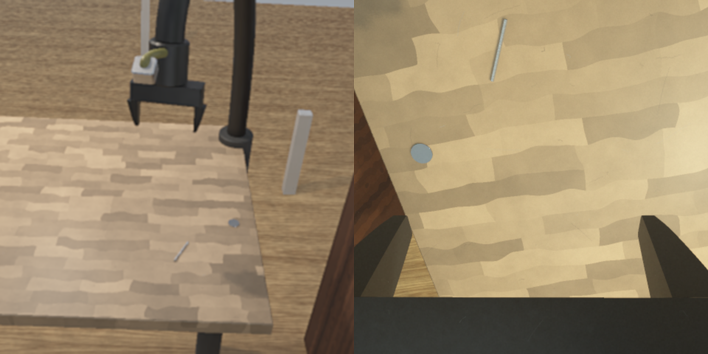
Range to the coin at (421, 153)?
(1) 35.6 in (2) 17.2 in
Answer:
2
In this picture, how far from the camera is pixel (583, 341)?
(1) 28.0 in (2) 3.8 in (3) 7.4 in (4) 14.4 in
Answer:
2
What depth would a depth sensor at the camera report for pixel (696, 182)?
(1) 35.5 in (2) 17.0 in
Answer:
2
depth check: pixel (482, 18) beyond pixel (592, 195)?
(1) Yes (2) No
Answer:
2
